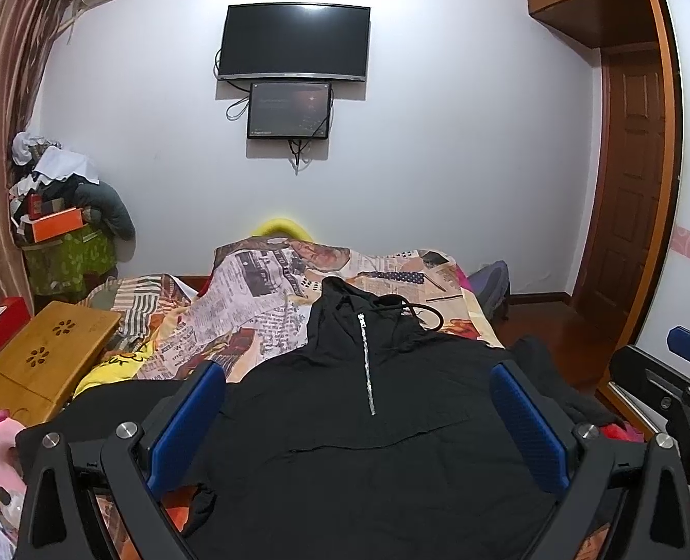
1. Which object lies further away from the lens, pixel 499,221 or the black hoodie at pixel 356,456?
Pixel 499,221
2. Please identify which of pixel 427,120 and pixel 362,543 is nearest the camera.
Pixel 362,543
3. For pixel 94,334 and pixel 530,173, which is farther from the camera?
Pixel 530,173
